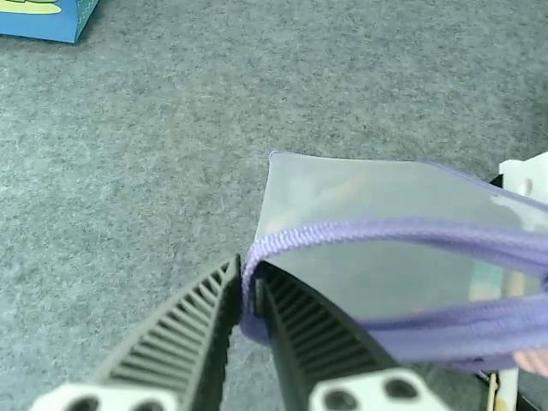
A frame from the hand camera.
[INFO] closer: the point at column 500, row 382 or the point at column 235, row 140: the point at column 500, row 382
[INFO] the point at column 57, row 229 camera distance: 290 mm
[INFO] distance camera to the point at column 36, row 241: 287 mm
[INFO] sensor-to-point at column 223, row 115 distance: 328 mm
[INFO] depth of the point at column 178, row 229: 289 mm
[INFO] measured distance the point at column 223, row 115 to the point at column 178, row 229: 106 mm
[INFO] estimated 3D distance, the point at column 162, row 60 to the point at column 235, row 140: 109 mm
